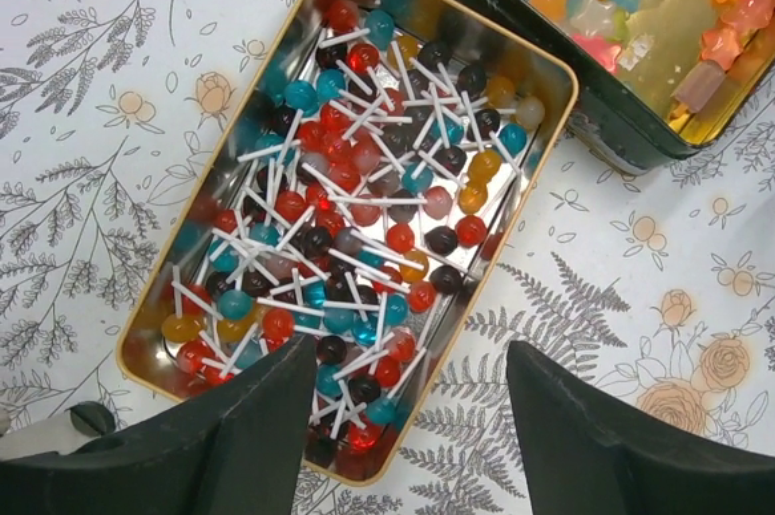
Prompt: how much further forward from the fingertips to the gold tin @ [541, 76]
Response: 130 millimetres

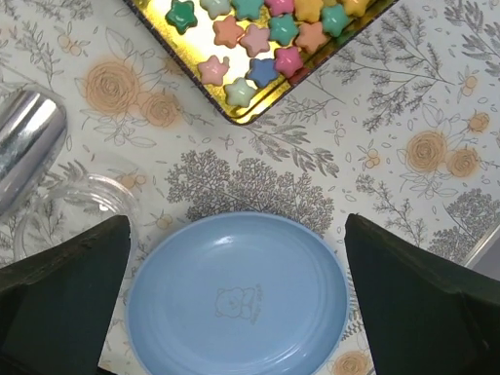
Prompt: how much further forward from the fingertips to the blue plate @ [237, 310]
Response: 53 millimetres

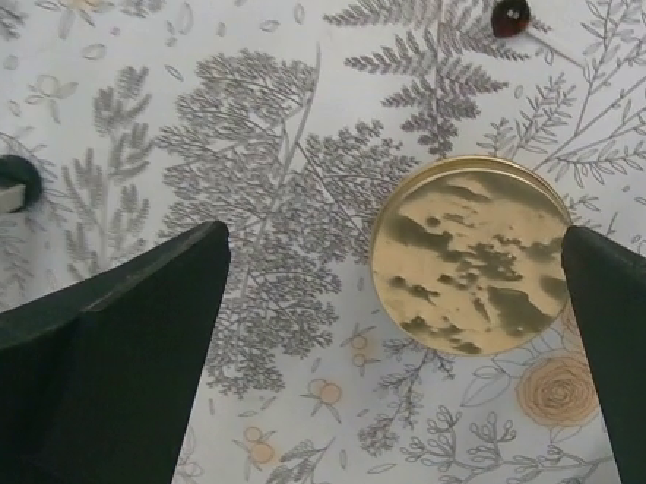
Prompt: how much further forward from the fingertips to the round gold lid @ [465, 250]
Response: 38 millimetres

